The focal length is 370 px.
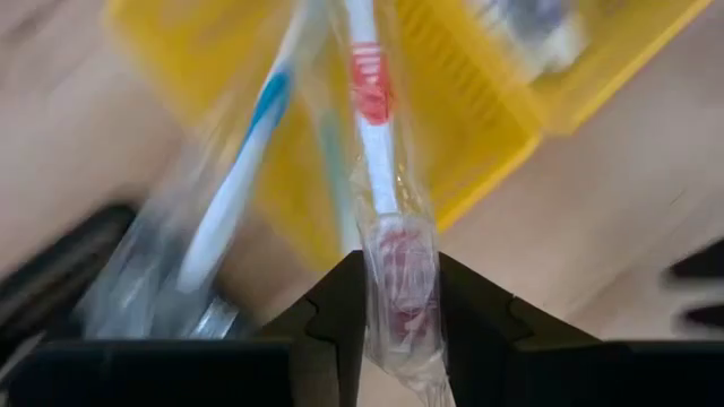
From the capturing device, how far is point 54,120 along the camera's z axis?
0.598 ft

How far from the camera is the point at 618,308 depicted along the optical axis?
0.231 meters

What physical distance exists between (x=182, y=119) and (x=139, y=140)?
0.96 inches

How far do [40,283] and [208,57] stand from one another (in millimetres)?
126

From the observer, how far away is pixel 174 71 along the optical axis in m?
0.151

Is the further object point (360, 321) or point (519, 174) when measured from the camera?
point (519, 174)

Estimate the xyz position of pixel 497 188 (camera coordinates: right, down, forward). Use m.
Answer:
(0.078, -0.011, 0.216)

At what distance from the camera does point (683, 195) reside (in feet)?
0.763

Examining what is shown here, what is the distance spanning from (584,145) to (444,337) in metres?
0.188

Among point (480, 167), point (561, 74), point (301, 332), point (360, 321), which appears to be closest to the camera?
point (301, 332)

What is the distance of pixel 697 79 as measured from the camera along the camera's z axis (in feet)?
0.751

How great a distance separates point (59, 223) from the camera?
0.185 metres

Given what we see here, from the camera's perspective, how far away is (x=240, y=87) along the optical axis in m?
0.189

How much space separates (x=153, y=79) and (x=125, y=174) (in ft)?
0.168

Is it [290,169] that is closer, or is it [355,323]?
[355,323]

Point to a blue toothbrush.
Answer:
(232,204)

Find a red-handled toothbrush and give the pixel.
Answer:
(380, 170)

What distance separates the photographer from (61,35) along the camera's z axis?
0.180 m

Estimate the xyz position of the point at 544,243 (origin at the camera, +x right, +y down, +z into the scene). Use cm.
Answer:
(10.9, 2.2, 22.2)
